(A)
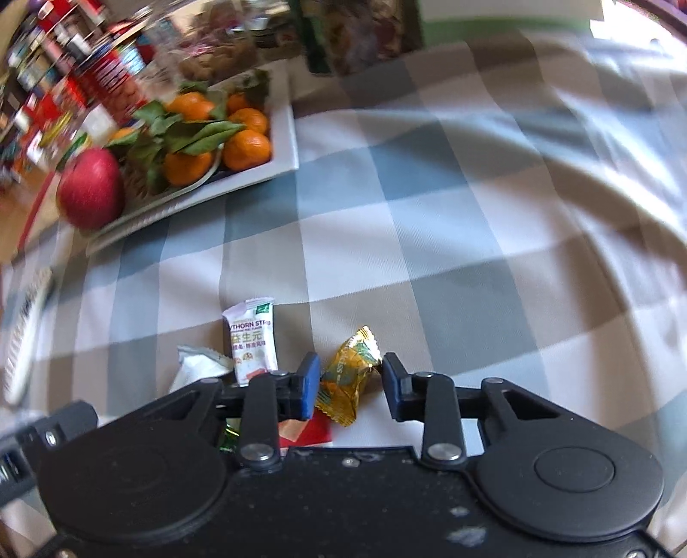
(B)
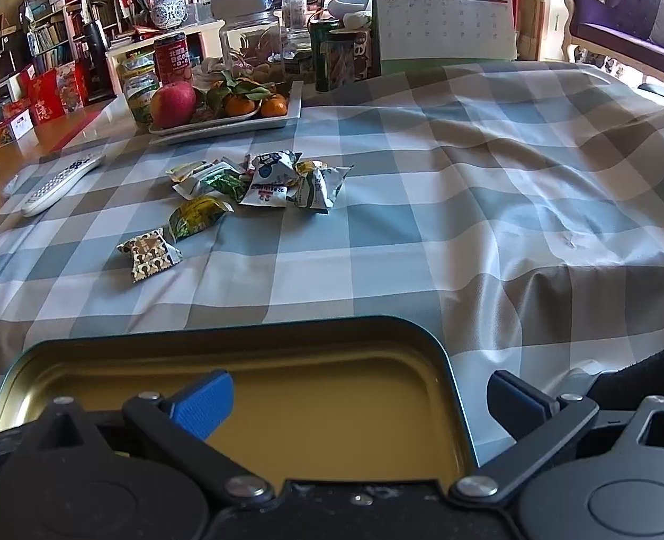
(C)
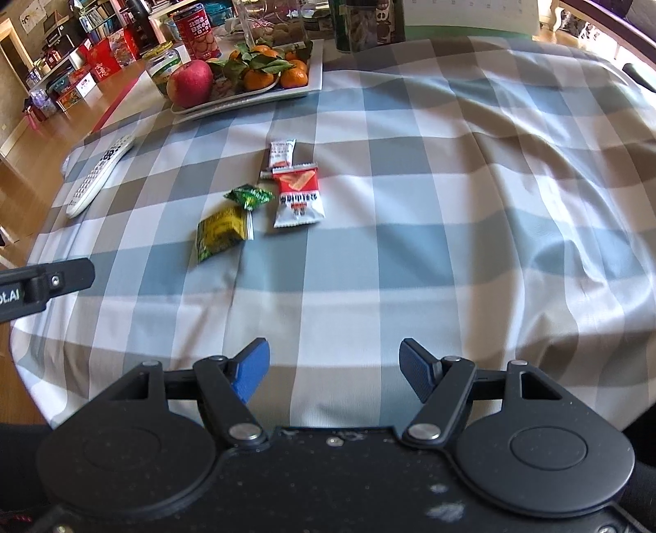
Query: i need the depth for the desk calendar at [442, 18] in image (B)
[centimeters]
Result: 54.8
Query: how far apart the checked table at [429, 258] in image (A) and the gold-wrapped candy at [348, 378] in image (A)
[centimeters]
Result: 9.8
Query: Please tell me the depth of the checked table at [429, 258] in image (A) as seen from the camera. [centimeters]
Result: 19.8
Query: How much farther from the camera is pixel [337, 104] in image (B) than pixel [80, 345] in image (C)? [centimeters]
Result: 36.3
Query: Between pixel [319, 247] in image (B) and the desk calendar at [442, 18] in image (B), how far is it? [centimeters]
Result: 48.9
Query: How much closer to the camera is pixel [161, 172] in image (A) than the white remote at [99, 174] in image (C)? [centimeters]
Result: 14.7
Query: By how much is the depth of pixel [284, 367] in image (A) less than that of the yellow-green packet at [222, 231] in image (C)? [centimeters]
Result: 9.0
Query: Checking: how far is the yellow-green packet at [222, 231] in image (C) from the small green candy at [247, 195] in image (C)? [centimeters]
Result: 4.6
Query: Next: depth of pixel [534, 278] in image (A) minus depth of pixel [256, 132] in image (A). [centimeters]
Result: -5.4
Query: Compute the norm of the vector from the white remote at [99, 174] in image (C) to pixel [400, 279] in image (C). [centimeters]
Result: 48.6
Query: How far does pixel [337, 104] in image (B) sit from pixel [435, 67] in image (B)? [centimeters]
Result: 17.7
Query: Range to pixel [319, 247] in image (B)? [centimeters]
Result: 34.8
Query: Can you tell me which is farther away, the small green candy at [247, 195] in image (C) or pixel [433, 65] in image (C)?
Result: pixel [433, 65] in image (C)
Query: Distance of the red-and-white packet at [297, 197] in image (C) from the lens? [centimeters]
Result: 29.3
